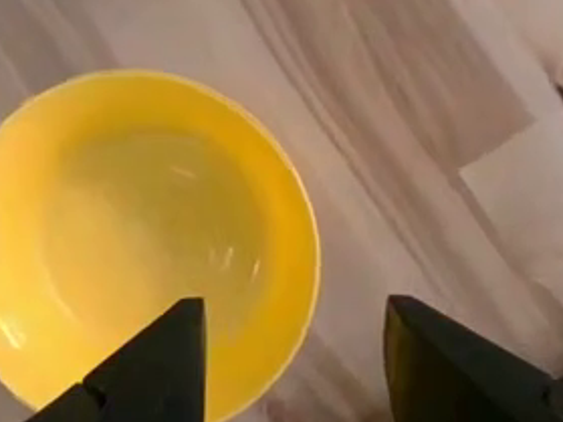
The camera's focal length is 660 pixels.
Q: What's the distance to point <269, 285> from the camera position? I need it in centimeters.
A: 25
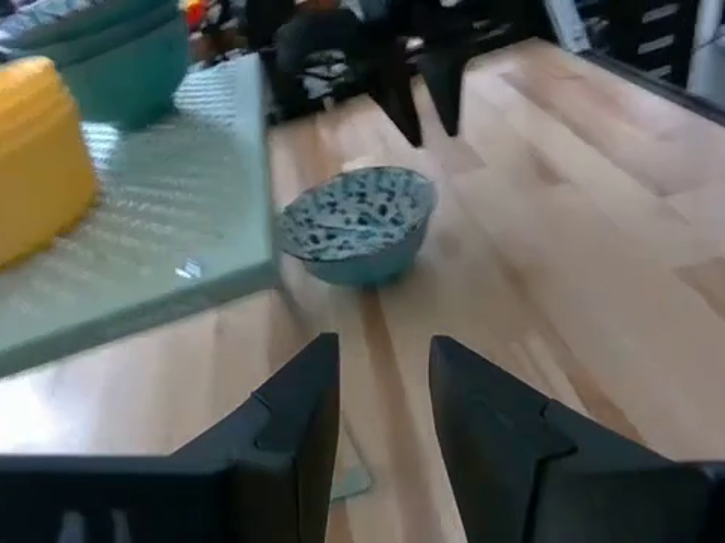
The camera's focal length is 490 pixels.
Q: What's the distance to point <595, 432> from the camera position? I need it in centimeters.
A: 7
